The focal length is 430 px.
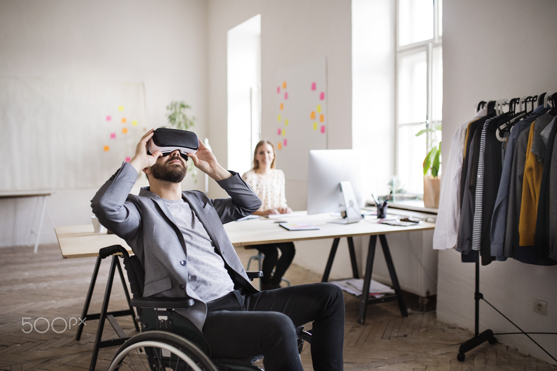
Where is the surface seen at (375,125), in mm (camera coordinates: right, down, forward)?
(886, -547, 3941)

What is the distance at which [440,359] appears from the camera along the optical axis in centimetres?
246

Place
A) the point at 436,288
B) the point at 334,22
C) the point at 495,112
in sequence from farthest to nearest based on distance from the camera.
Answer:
the point at 334,22, the point at 436,288, the point at 495,112

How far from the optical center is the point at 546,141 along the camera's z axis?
6.90 feet

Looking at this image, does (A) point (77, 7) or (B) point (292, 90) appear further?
(A) point (77, 7)

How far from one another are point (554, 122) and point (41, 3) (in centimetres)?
604

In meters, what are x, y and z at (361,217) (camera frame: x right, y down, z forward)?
(0.61, 0.24, 3.18)

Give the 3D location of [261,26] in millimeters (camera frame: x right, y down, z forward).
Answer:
(-204, -1936, 5258)

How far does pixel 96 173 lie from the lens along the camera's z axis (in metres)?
6.03

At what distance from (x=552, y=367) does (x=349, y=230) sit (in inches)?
52.7

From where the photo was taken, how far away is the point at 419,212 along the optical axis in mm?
3420

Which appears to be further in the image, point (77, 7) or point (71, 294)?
point (77, 7)

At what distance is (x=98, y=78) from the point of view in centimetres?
598

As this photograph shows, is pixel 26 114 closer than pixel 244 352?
No

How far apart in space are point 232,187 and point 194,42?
523 cm

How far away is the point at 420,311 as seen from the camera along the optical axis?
3275 millimetres

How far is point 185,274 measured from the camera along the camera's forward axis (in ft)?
5.19

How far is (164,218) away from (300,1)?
3.53m

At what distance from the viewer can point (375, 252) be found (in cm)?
379

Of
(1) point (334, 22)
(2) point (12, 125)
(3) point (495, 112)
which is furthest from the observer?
(2) point (12, 125)

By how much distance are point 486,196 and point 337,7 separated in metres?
2.39

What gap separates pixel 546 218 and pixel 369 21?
8.00ft

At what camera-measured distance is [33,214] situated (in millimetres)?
5750
